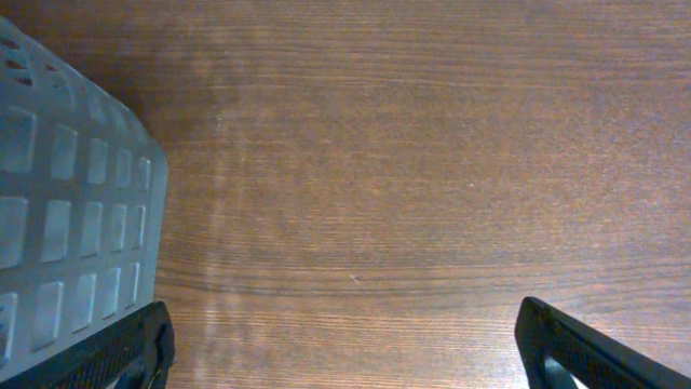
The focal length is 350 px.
(1) Suppose you drive the end effector forward by 160 millimetres. Would you still come up short of the grey basket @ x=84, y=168?
Solution: no
(2) Say the move that gets the fingers lined up with the grey basket. Roughly is fine. Tell me briefly.
Solution: Approximately 128 millimetres to the left and 9 millimetres up.
